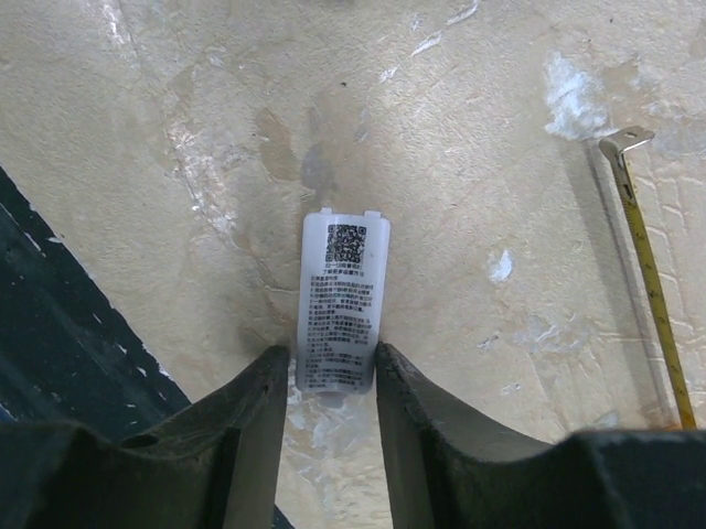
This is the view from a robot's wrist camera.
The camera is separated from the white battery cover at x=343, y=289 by 138 millimetres.
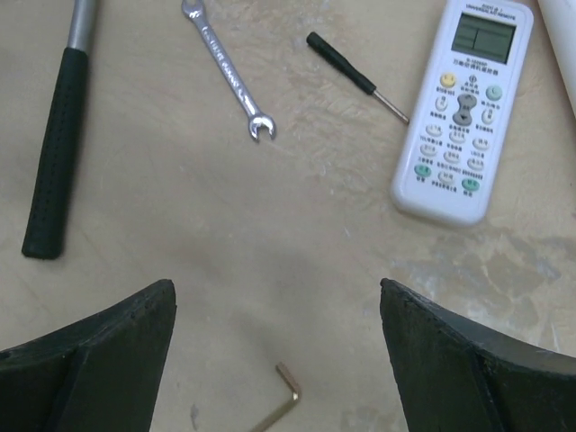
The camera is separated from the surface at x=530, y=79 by 233 millimetres.
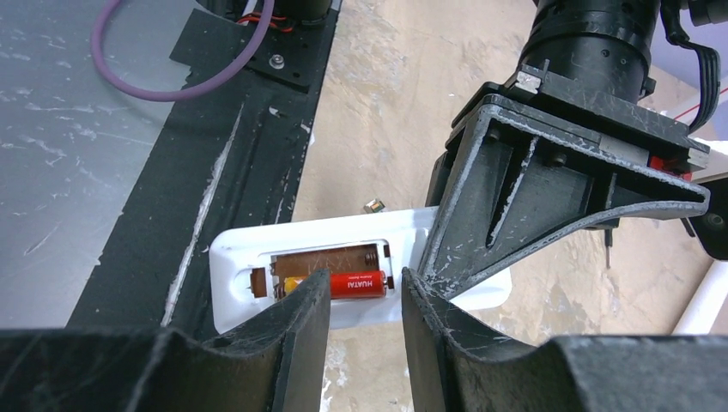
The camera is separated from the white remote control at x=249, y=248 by 156 millimetres.
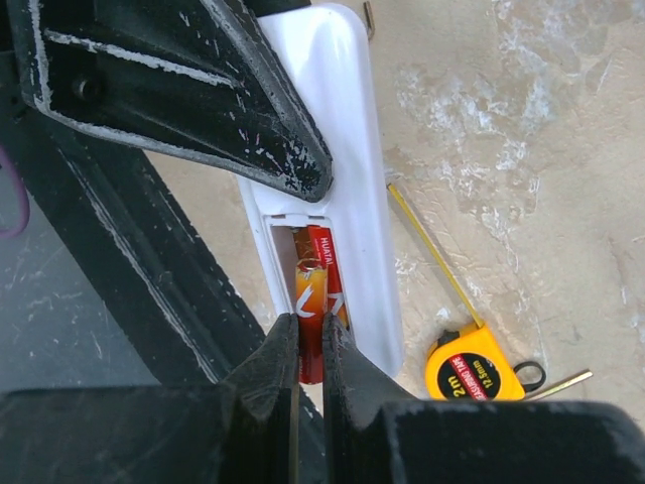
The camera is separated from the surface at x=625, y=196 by 266 millimetres.
